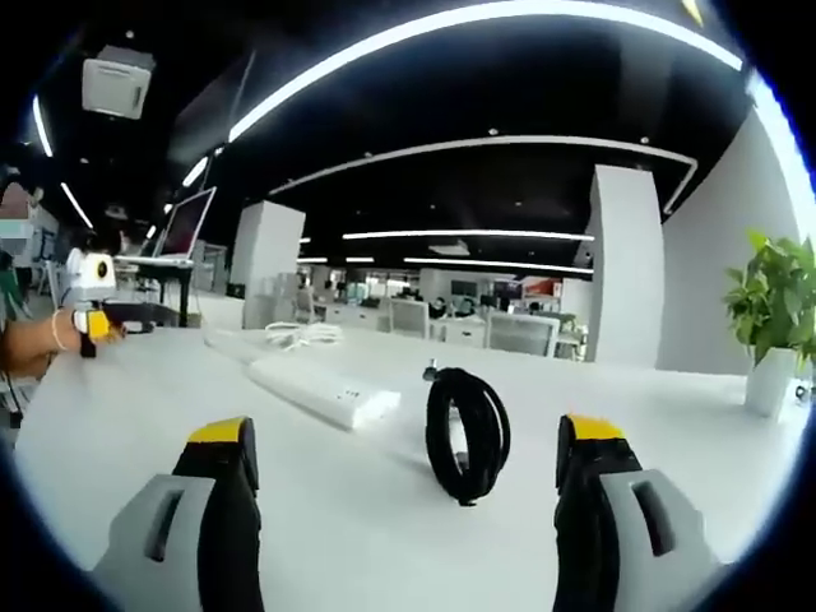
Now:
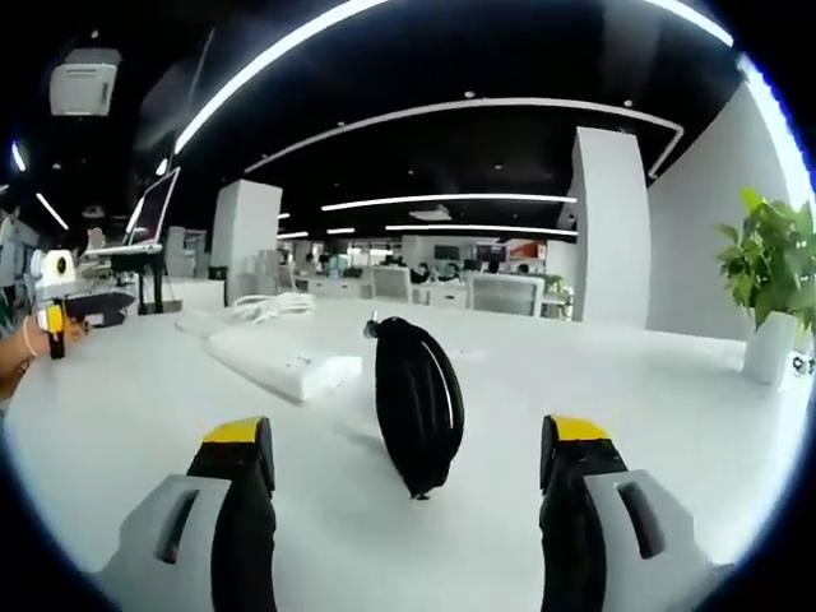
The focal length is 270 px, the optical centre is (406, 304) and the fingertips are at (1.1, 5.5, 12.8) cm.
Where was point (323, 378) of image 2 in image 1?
[369, 409]
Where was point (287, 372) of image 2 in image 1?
[337, 403]
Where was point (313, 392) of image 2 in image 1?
[361, 421]
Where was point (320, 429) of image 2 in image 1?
[369, 454]
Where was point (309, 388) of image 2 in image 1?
[357, 418]
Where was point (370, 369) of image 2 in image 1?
[416, 405]
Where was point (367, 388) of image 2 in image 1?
[410, 420]
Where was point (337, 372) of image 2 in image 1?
[379, 405]
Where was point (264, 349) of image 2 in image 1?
[312, 380]
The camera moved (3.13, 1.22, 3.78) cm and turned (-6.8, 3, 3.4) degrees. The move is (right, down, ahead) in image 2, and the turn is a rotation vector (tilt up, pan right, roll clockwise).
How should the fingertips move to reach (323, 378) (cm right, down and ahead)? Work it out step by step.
Same point in image 1: (369, 409)
Lens distortion: too large to triangulate
Depth ~ 24.0 cm
Right of the camera ~ -7.9 cm
Down from the camera ~ 7.0 cm
Offset = (right, down, depth) - fingertips = (-7.9, 7.0, 24.0) - (1.1, 5.5, 12.8) = (-9.0, 1.5, 11.2) cm
Is that point where the fingertips would close? no
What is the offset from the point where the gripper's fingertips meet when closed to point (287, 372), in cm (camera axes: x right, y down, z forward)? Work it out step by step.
Same point in image 1: (337, 403)
Lens distortion: too large to triangulate
Depth ~ 23.2 cm
Right of the camera ~ -11.3 cm
Down from the camera ~ 6.5 cm
Offset = (right, down, depth) - fingertips = (-11.3, 6.5, 23.2) - (1.1, 5.5, 12.8) = (-12.4, 1.0, 10.4) cm
Is that point where the fingertips would close? no
